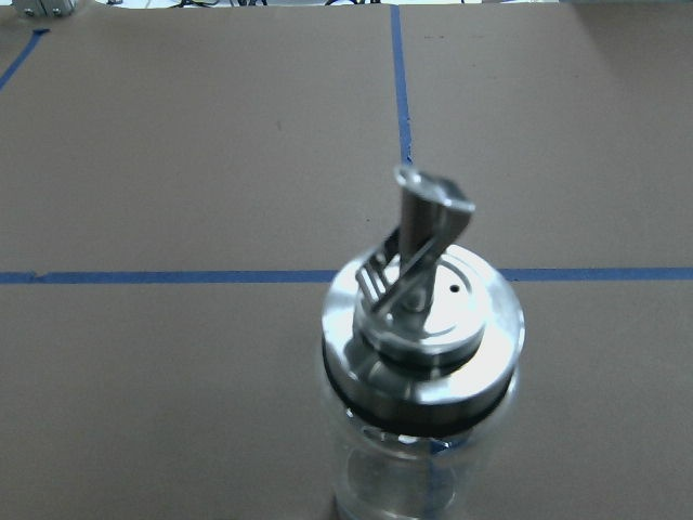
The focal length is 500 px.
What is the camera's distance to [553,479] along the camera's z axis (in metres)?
0.258

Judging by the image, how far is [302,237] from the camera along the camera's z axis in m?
0.365

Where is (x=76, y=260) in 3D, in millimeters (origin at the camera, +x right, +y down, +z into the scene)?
(-192, 1, 354)

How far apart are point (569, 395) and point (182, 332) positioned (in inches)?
9.25

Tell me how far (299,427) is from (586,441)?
15.6 centimetres

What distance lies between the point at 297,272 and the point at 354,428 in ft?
0.698

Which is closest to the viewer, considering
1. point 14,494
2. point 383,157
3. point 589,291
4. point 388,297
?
point 388,297

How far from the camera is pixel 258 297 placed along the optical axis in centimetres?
33.2

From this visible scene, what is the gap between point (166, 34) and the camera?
0.556 metres

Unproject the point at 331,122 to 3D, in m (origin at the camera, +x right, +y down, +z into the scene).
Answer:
(-0.014, -0.122, 0.451)

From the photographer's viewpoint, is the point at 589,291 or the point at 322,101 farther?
the point at 322,101

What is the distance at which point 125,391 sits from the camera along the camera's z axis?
29.1cm

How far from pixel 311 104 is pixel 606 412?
348 mm

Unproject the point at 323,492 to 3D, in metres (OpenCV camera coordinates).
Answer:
(-0.013, 0.119, 0.255)

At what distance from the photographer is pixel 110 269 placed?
0.349 meters

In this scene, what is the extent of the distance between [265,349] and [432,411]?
0.198 metres

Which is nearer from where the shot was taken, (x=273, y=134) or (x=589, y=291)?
(x=589, y=291)

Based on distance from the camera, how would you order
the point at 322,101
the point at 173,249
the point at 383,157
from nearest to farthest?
the point at 173,249
the point at 383,157
the point at 322,101

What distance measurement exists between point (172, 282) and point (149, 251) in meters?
0.036

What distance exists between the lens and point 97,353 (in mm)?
307

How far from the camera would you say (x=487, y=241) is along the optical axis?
36.0 centimetres

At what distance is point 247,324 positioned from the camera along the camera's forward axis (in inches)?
12.55

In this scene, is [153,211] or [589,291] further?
[153,211]
